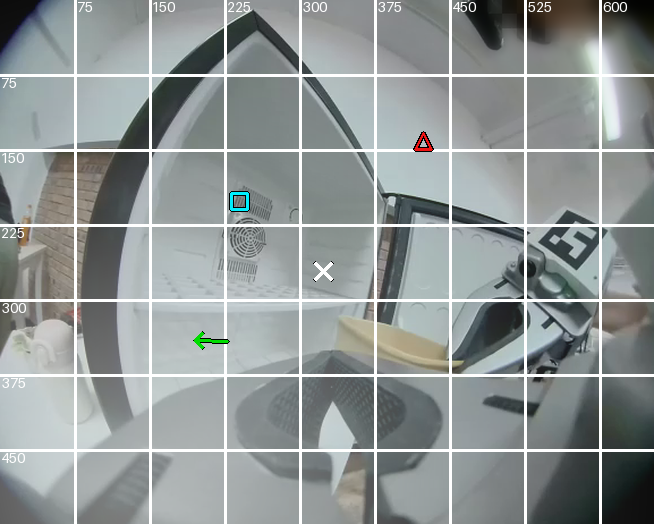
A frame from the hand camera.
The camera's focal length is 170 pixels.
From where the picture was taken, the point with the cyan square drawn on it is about 300 mm away.
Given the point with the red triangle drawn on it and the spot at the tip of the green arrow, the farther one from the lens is the point with the red triangle drawn on it.
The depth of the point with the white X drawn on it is 431 mm.
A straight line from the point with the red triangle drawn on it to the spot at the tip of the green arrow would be 1312 mm long.
